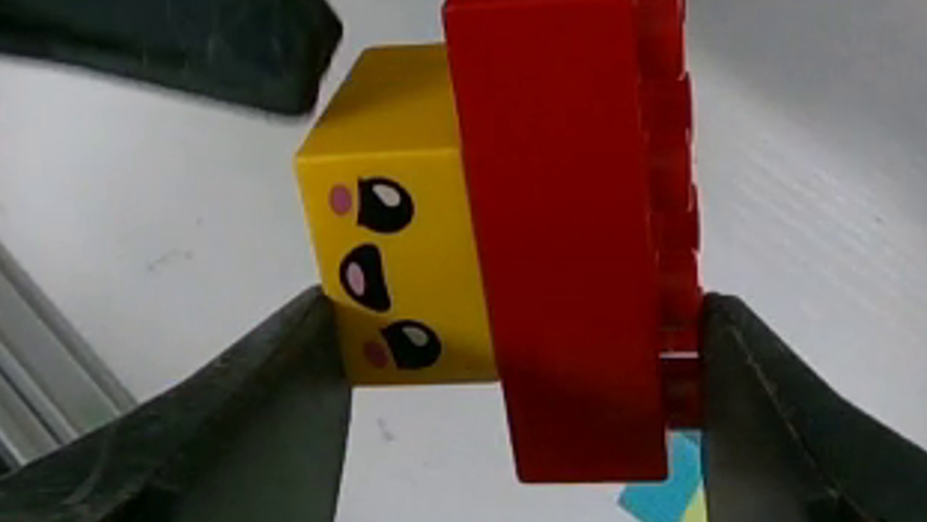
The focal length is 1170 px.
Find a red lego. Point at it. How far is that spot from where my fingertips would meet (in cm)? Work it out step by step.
Where the fingertips would meet: at (522, 318), depth ~ 14.9 cm
Red lego: at (558, 13), depth ~ 11.5 cm
Forward = object depth - fingertip depth = 11.5 - 14.9 = -3.4 cm
Right of the fingertips ~ 0.5 cm
Down from the fingertips ~ -3.4 cm
Distance = sqrt(forward**2 + right**2 + down**2) = sqrt((-3.4)**2 + 0.5**2 + (-3.4)**2) = 4.8 cm
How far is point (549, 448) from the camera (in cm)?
14.2
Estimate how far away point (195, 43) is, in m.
0.129
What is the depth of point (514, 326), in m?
0.133
